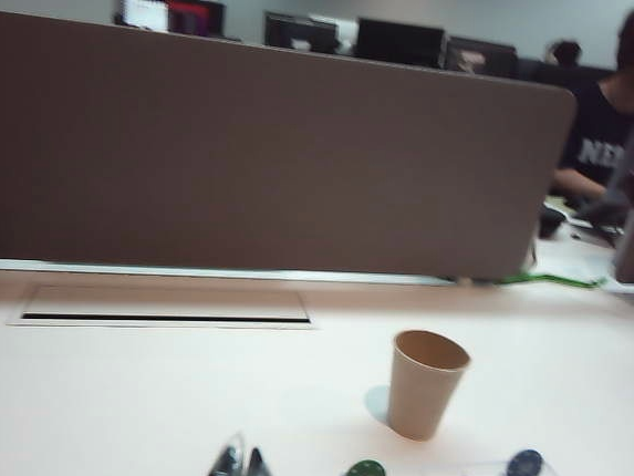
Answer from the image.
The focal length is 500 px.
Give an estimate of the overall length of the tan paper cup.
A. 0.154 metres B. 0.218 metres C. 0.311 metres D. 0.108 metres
D. 0.108 metres
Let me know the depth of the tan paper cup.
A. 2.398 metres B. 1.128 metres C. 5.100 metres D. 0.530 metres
D. 0.530 metres
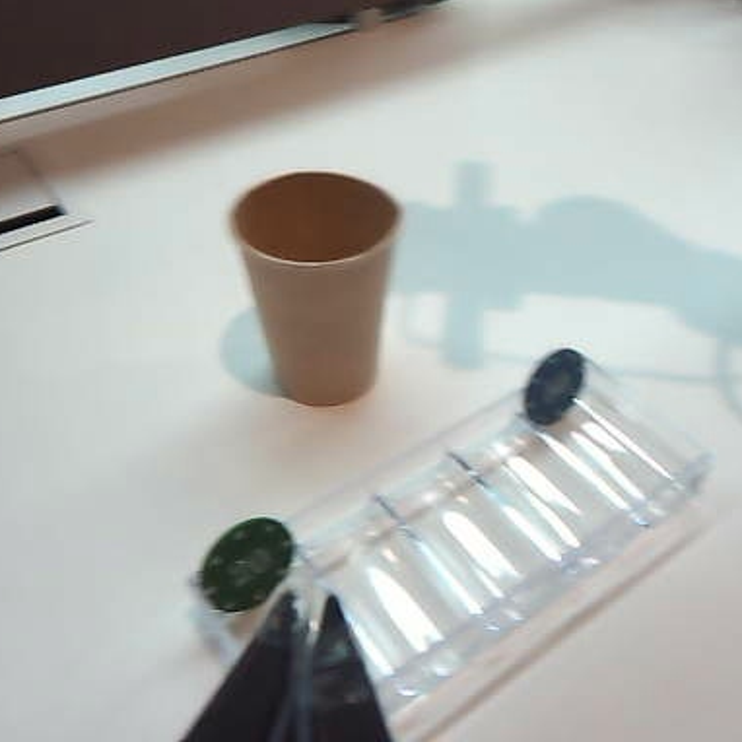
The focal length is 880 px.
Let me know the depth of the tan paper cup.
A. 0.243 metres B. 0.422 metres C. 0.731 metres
B. 0.422 metres
